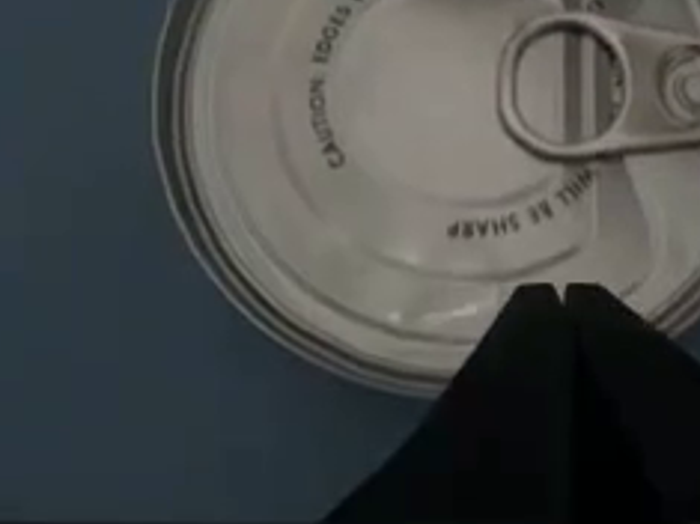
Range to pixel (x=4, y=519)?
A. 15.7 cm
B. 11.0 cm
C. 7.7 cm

A.

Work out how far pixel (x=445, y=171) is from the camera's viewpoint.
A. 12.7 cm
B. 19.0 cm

A.

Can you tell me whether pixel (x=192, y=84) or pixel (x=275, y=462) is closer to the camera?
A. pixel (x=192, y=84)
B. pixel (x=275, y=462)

A.

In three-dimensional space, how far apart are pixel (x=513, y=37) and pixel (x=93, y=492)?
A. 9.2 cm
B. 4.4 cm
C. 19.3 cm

A.

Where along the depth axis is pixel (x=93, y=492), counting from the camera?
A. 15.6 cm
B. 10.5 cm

A.

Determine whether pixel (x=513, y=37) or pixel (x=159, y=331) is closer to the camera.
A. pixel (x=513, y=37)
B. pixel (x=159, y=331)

A.

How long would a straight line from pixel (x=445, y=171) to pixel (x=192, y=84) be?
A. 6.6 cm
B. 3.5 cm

B.

